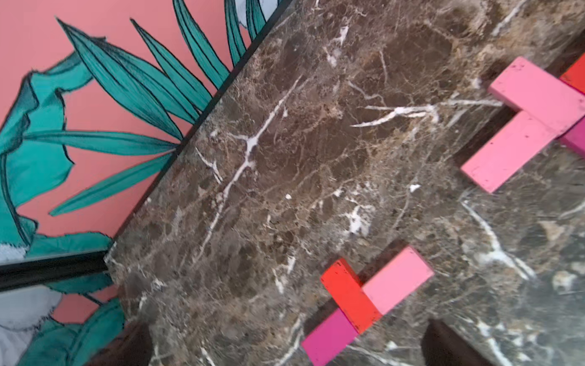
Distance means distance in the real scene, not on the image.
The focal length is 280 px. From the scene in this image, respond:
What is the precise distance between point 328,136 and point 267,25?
0.573ft

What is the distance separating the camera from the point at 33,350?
1.306 feet

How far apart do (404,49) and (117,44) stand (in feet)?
1.003

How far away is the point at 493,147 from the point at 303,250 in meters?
0.203

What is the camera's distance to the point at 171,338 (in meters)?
0.415

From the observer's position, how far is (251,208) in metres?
0.360

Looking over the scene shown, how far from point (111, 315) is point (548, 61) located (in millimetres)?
676

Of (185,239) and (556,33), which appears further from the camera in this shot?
(185,239)

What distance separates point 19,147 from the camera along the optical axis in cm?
31.2

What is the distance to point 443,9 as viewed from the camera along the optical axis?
0.268 meters

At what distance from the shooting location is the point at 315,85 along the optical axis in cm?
32.7

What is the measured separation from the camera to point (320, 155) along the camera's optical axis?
32.0 cm

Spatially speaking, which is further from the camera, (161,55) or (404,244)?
(161,55)

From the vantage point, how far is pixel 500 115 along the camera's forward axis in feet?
0.800

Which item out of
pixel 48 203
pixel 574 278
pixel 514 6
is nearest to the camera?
pixel 574 278

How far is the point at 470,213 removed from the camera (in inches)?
9.88

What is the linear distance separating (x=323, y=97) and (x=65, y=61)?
274mm

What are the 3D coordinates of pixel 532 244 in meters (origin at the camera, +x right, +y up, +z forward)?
(0.191, -0.046, 0.230)

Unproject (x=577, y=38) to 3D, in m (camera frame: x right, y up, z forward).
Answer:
(0.222, 0.105, 0.223)

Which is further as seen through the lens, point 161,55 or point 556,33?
point 161,55

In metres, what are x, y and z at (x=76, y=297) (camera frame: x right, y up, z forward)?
(-0.375, -0.186, 0.481)

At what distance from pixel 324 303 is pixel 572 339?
0.648 ft

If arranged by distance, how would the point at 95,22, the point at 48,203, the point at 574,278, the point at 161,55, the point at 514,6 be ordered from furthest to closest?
the point at 48,203, the point at 161,55, the point at 95,22, the point at 514,6, the point at 574,278
